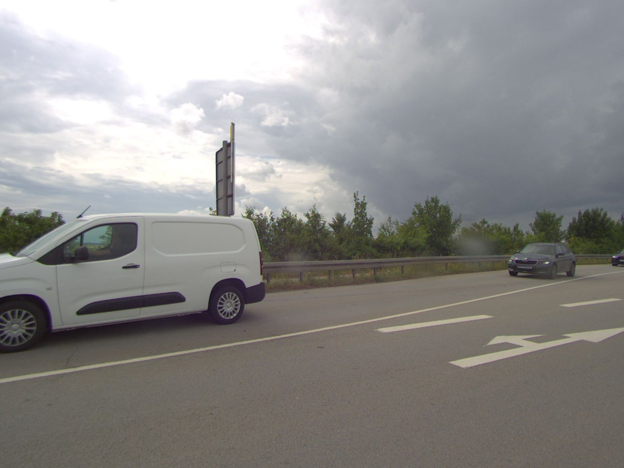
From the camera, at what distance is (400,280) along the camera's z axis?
1417 cm

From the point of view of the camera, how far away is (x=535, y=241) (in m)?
37.1

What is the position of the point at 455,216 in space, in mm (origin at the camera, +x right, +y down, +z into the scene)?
(10609, -1254, 29335)

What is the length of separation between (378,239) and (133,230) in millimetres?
19219

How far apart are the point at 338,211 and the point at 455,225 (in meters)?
11.4

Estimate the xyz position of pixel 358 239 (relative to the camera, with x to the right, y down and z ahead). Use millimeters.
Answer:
(2641, 325, 22638)

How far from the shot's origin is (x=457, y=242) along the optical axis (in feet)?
94.0

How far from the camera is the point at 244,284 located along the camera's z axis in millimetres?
6907

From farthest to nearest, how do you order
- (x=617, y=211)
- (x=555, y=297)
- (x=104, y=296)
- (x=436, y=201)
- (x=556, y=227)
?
(x=617, y=211) → (x=556, y=227) → (x=436, y=201) → (x=555, y=297) → (x=104, y=296)

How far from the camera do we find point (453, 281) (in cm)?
1440

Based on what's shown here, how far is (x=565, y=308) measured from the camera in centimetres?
930

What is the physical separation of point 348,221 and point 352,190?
2024mm

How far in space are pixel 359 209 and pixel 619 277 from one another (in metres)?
12.8

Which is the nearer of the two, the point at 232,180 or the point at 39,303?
the point at 39,303

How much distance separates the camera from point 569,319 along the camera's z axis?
804cm

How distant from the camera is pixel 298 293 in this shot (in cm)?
1019

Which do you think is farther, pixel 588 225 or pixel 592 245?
pixel 588 225

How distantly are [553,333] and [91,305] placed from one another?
7.26 meters

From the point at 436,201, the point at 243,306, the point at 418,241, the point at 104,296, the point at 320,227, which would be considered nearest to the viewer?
the point at 104,296

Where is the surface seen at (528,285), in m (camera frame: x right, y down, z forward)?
(7.50, 1.71, 13.83)

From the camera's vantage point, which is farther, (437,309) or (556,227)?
(556,227)

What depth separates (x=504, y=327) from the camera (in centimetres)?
695

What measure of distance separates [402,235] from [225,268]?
1924 cm
